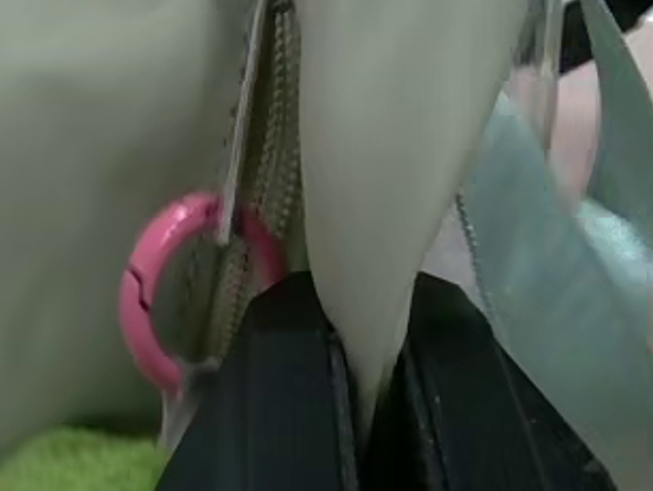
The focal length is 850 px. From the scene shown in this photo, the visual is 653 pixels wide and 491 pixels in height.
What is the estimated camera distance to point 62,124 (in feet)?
0.34

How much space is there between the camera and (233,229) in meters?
0.10

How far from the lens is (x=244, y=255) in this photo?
9.6 centimetres

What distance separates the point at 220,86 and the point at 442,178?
0.131ft

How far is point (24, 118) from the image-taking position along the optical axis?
0.344ft

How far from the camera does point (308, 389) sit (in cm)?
6.5

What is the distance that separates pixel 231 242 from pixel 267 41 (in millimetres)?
23

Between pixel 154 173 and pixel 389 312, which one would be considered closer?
pixel 389 312

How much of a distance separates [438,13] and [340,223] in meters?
0.02

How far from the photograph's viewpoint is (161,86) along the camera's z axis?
0.10m

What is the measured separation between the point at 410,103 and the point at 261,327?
2.4cm

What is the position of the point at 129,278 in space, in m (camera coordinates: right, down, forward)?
(-0.023, 0.004, 0.099)

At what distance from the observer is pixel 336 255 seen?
0.07 metres

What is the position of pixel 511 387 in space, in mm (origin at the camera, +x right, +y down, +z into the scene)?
(14, 11, 67)

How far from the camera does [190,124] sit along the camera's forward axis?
10.5 cm

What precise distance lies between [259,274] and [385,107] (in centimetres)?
2.7

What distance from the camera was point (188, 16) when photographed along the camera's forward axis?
4.04 inches

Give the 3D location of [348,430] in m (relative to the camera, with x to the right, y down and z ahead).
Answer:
(0.002, 0.014, 0.064)

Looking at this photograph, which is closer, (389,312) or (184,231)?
(389,312)
